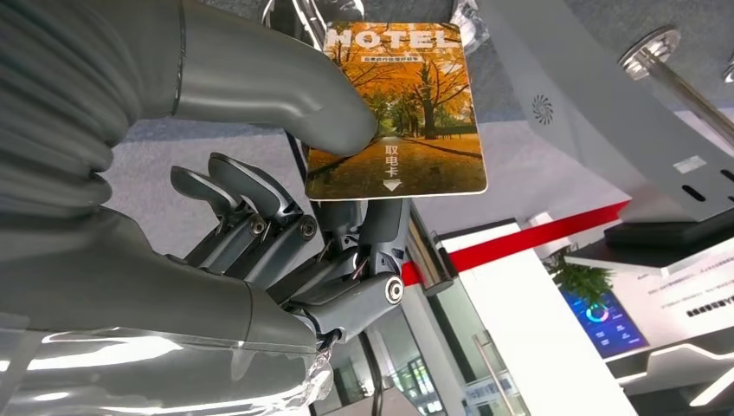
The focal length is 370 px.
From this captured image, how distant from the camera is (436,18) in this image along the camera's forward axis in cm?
127.5

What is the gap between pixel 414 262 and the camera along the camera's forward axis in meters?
0.719

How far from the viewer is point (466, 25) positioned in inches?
50.83
